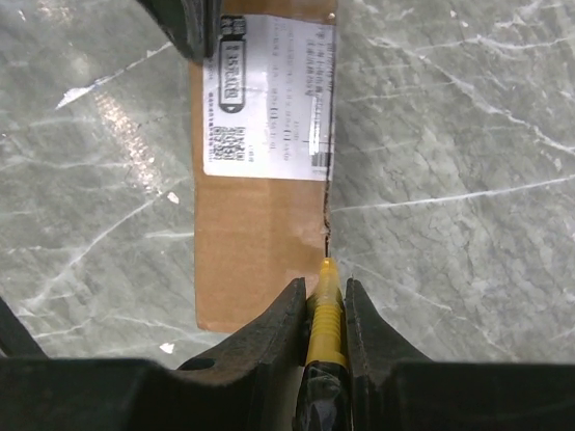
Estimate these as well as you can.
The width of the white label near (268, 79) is 61 mm.
